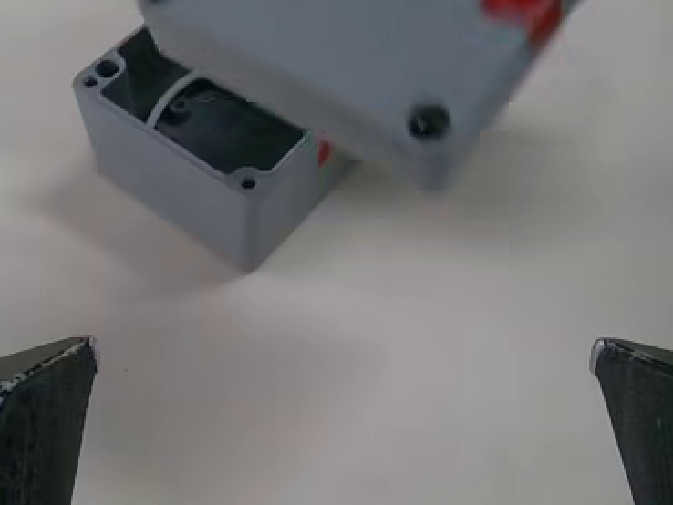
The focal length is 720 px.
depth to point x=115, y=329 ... 0.224 metres.
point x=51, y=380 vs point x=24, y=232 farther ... Point x=24, y=232.
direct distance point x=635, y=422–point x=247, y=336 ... 0.150 metres.
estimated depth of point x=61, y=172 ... 0.255 metres.
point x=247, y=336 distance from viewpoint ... 0.228 metres.
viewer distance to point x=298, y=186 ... 0.229 metres.
